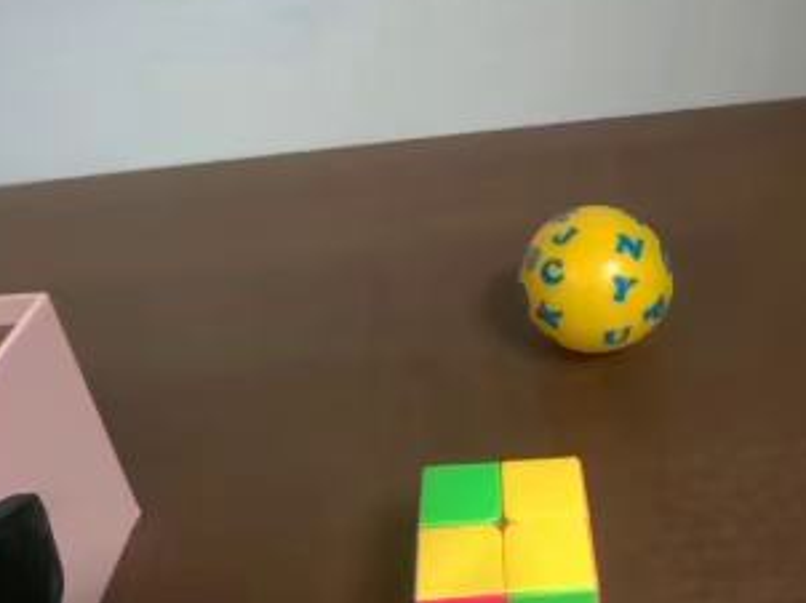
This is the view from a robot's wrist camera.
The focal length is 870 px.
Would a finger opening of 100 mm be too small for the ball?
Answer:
no
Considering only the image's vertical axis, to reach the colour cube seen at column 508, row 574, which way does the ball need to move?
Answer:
down
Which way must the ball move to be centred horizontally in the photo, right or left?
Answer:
left
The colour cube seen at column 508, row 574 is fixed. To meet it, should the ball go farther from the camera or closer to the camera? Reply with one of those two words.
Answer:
closer
